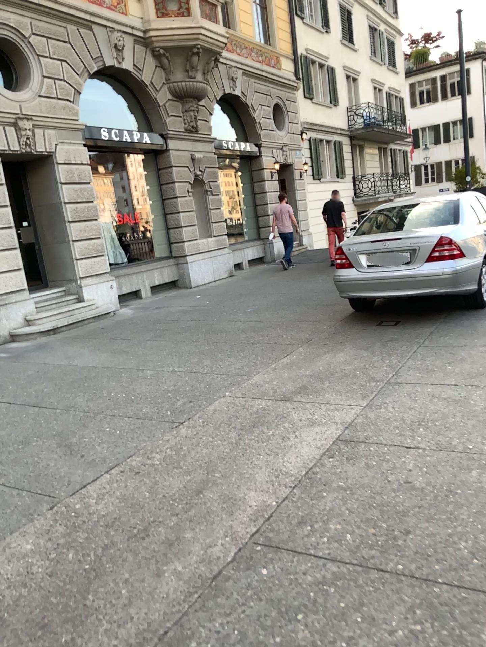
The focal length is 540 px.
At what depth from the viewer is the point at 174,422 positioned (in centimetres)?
411

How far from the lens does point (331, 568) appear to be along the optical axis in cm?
220

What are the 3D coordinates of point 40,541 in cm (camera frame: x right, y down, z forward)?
(-103, 111, 273)

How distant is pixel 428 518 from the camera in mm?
2438

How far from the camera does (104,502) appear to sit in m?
3.01

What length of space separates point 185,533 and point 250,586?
541mm

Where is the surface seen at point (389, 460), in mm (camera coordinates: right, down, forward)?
(820, 779, 3023)

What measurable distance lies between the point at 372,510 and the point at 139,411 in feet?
7.77

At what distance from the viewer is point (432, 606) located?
6.32 ft

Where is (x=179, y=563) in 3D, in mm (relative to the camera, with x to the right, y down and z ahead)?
(-285, 1075, 2385)

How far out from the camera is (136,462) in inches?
137

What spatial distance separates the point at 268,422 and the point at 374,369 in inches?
51.5

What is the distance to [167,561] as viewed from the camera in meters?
2.42

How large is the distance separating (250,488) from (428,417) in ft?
4.36

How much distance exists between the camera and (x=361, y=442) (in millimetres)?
3311

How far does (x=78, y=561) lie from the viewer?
2523 millimetres
